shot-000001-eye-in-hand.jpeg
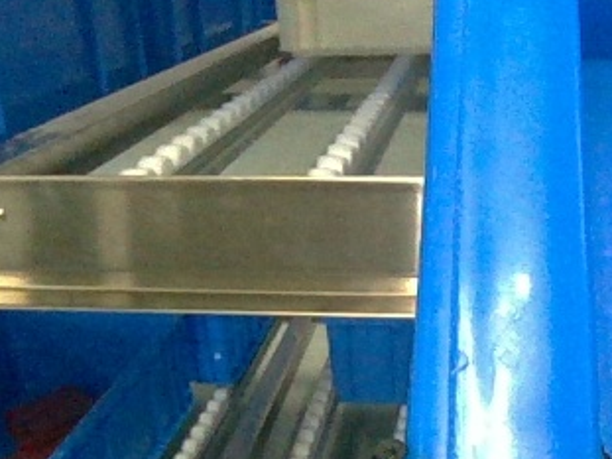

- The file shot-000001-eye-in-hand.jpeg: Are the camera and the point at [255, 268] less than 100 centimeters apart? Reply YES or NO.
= YES
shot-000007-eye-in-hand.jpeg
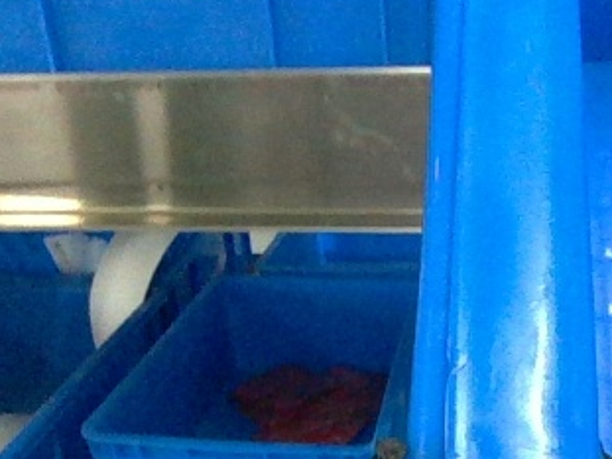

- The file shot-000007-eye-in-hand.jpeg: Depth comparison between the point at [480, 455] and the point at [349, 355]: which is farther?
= point at [349, 355]
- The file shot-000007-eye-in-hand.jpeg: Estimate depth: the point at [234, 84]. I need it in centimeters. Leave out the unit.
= 45.6
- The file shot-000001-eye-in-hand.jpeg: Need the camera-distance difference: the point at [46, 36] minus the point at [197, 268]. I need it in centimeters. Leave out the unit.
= 26.3
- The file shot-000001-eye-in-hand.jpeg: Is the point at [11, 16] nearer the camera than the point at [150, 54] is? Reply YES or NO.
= YES
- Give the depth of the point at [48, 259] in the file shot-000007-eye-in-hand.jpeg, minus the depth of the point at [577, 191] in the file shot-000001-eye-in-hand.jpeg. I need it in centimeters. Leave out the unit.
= 105.3
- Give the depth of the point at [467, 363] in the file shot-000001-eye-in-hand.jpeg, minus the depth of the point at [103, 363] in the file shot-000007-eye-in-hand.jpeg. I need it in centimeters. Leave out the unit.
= -87.1
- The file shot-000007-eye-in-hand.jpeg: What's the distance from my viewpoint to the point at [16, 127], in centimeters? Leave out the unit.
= 49.2
